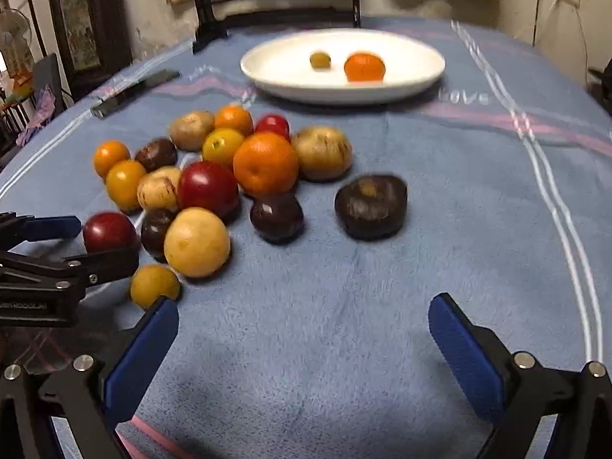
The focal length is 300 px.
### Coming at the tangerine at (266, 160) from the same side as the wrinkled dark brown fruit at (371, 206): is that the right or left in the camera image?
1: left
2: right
2

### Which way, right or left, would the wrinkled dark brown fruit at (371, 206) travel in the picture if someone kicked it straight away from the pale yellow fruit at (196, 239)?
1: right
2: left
1

